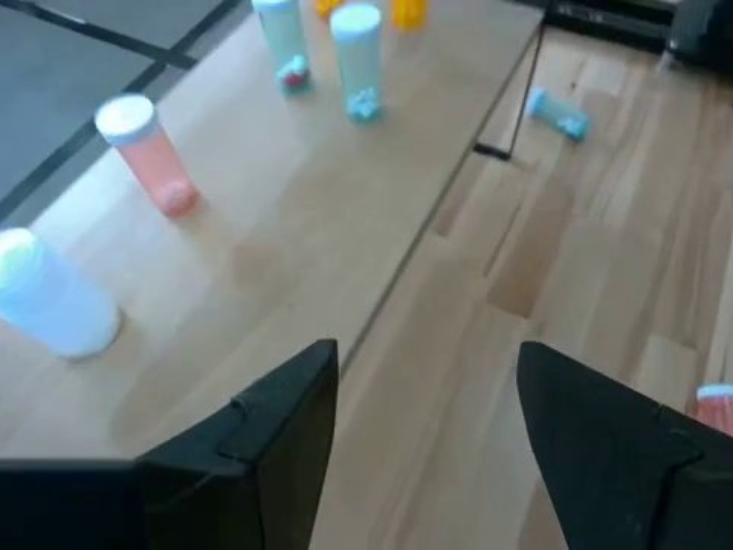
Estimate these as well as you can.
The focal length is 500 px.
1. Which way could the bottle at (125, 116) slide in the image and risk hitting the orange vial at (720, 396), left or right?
Right.
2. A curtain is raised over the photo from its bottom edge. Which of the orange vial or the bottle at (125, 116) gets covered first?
The orange vial.
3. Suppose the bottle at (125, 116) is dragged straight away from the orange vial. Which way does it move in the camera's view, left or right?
Left.
